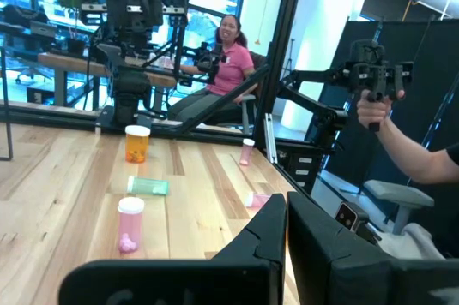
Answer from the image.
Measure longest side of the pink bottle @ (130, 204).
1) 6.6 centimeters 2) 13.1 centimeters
1)
